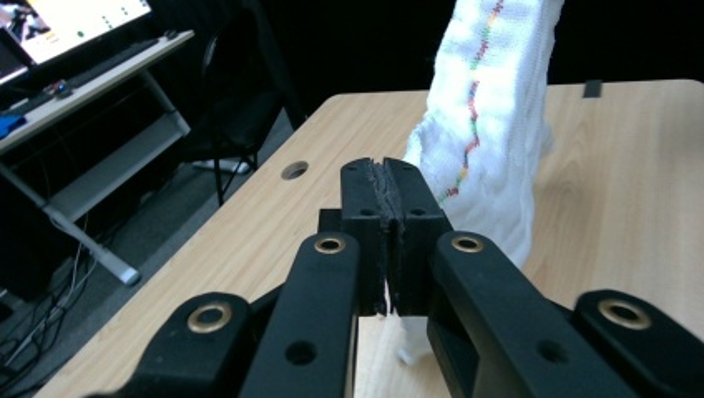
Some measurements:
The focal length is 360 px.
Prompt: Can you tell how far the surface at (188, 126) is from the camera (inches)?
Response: 82.0

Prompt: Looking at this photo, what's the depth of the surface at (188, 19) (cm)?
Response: 209.1

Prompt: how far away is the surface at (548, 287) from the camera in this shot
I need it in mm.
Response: 321

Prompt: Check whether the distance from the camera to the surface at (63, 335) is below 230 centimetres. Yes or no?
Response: yes

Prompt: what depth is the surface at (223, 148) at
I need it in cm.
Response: 137.6

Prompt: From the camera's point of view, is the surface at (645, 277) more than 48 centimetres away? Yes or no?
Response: no

